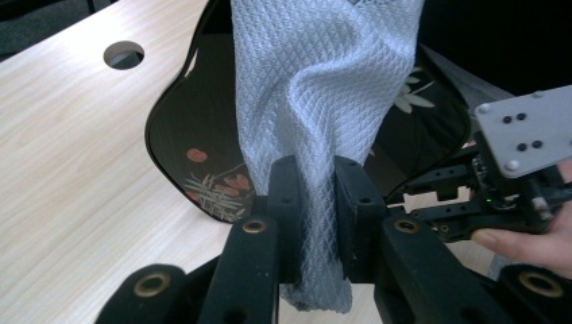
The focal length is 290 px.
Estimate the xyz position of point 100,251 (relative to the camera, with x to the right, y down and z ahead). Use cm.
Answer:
(-18.2, 8.8, 28.4)

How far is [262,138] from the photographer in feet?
0.357

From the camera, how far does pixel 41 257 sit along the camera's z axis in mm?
275

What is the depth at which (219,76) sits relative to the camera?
0.140m

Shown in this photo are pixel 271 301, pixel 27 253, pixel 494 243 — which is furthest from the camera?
pixel 27 253

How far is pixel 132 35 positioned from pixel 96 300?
1.073 feet

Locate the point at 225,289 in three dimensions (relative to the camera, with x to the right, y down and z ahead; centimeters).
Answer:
(-1.1, 2.3, 5.2)

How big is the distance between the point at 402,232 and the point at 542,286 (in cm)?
2.6

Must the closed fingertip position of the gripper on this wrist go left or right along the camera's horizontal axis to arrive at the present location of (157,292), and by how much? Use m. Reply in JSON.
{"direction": "left", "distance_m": 0.034}

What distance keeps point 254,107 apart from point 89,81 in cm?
35.3

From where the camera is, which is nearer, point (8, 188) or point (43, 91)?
point (8, 188)

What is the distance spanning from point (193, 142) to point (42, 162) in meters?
0.236

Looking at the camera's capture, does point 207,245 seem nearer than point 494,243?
No

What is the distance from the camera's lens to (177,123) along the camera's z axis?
17.2cm

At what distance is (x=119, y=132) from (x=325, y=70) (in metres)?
0.317

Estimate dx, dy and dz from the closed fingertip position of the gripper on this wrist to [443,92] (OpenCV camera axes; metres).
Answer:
(0.062, -0.039, 0.020)

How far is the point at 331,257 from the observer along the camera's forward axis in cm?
8.9

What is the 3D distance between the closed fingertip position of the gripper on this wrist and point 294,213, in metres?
0.039

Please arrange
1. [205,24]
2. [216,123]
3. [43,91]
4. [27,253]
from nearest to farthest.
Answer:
[205,24]
[216,123]
[27,253]
[43,91]

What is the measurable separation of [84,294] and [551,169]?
0.380 metres

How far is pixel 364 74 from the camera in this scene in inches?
3.89

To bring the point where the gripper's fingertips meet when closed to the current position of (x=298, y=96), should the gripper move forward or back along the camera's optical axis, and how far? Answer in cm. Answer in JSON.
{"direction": "back", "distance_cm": 1.9}

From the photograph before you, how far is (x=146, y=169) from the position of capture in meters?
0.324

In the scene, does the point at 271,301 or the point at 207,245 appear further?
the point at 207,245

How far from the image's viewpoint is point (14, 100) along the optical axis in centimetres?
33.3

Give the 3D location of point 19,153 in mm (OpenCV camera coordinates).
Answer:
(-285, -10, 310)

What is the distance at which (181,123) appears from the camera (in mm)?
171
